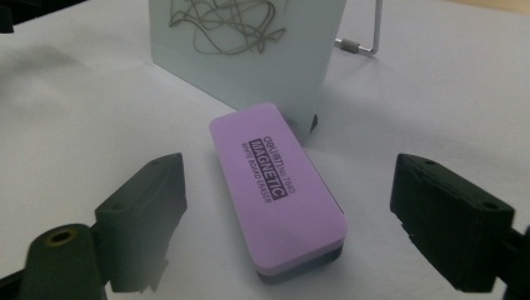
Q1. Along its longest axis, how long is the purple rectangular magnetic whiteboard eraser? Measure in millimetres. No need to be exact.
A1. about 109 millimetres

Q2. Which is the closer of the two, the purple rectangular magnetic whiteboard eraser or the scribble?
A2. the purple rectangular magnetic whiteboard eraser

Q3. is the purple rectangular magnetic whiteboard eraser thinner than 20 millimetres across
Answer yes or no.
A3. no

